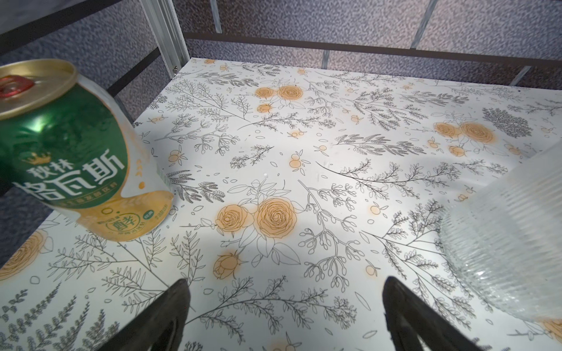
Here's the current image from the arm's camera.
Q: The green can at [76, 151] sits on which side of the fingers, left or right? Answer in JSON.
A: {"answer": "left"}
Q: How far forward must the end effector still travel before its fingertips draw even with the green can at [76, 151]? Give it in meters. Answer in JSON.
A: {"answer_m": 0.034}
